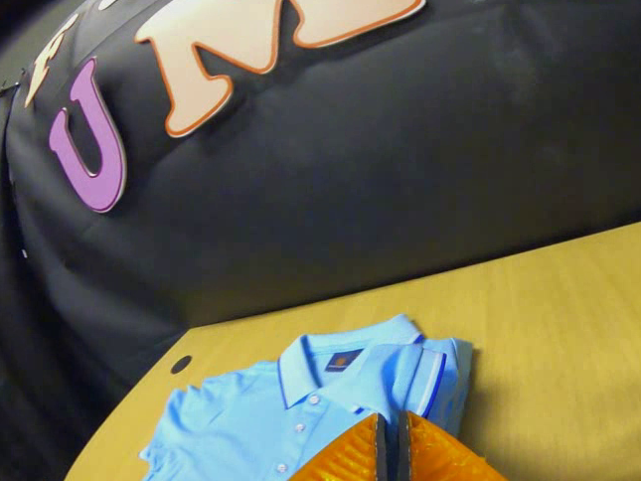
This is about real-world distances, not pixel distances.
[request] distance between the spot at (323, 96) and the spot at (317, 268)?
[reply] 0.260 metres
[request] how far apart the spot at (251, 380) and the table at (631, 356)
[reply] 0.401 metres
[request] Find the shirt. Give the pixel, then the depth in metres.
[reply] (234, 435), 0.271 metres
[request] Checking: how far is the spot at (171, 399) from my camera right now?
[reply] 0.391 metres
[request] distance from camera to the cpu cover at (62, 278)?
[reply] I don't see any cpu cover in this image.
